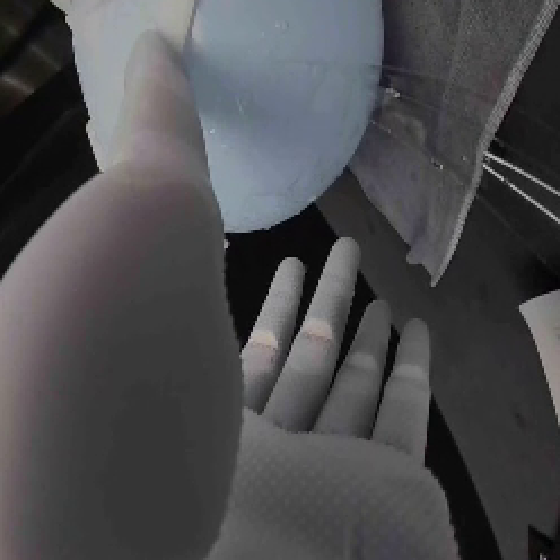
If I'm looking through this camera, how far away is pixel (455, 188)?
Roughly 17.0 cm
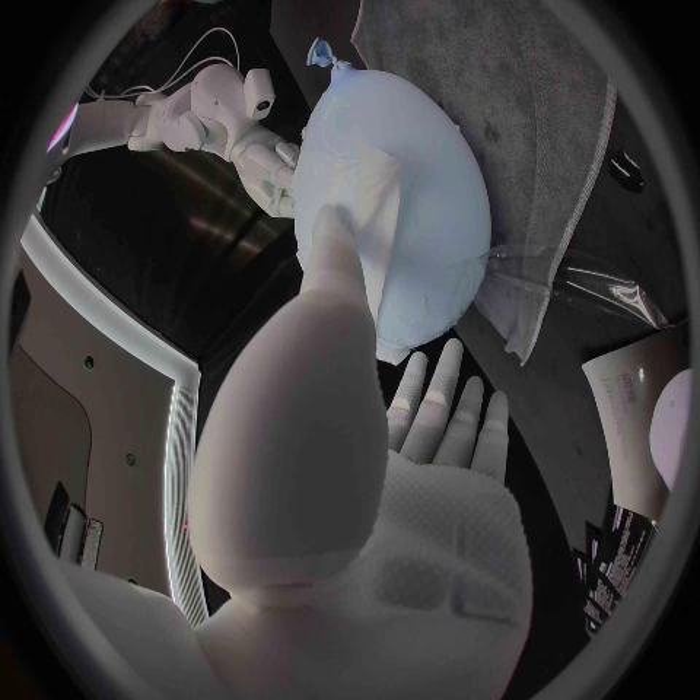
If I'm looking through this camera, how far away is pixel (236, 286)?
Roughly 116.8 cm
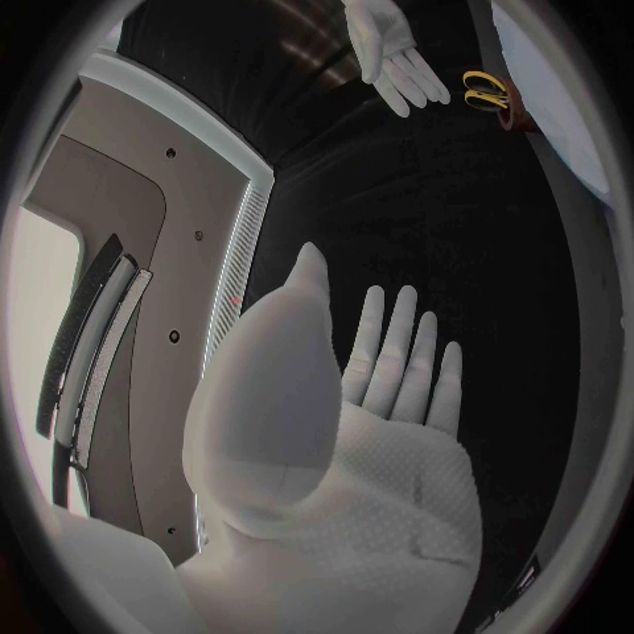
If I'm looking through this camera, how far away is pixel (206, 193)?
Roughly 99.2 cm
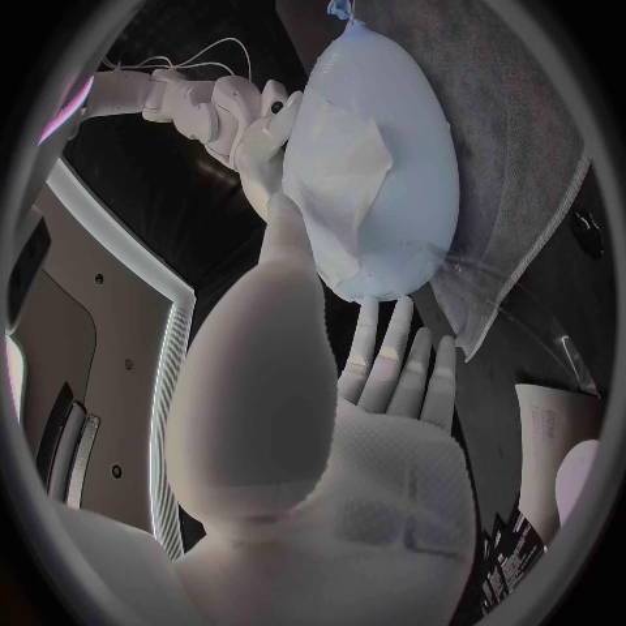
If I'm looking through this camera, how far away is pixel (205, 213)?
Roughly 102.2 cm
